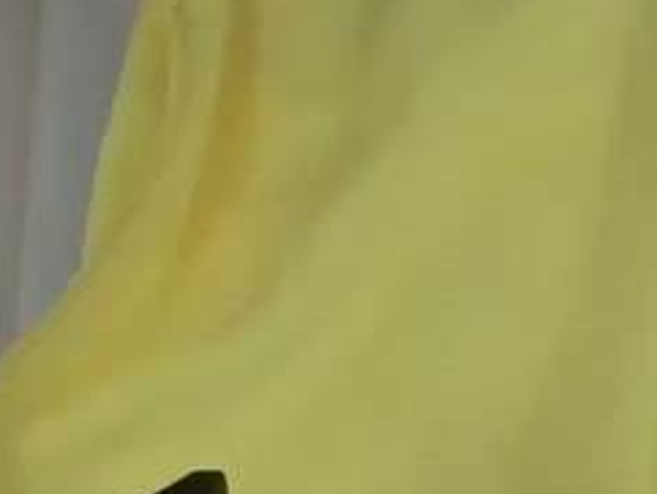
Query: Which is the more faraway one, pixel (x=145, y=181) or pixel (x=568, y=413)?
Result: pixel (x=145, y=181)
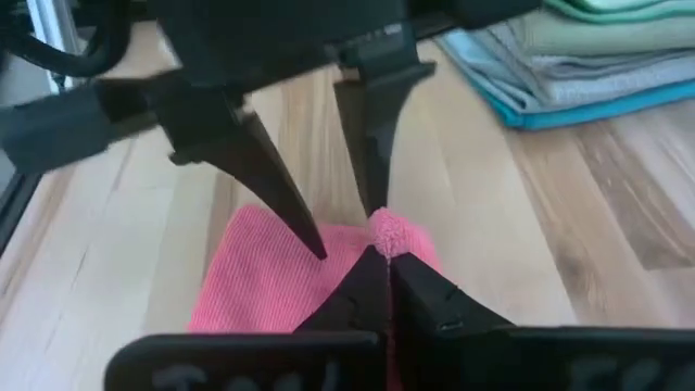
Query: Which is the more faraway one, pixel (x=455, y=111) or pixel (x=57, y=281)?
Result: pixel (x=455, y=111)
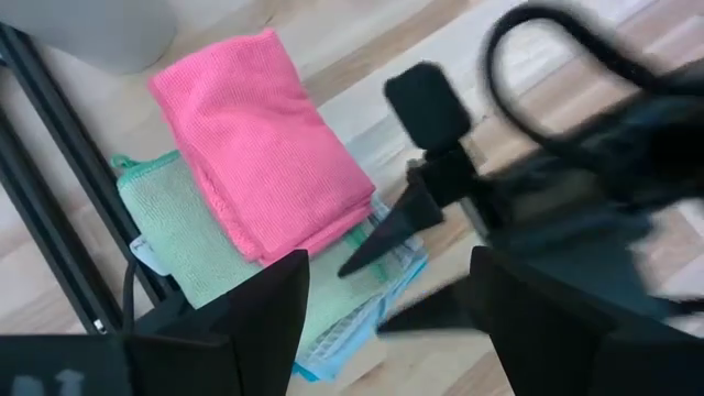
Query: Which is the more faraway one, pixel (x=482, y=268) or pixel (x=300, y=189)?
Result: pixel (x=300, y=189)
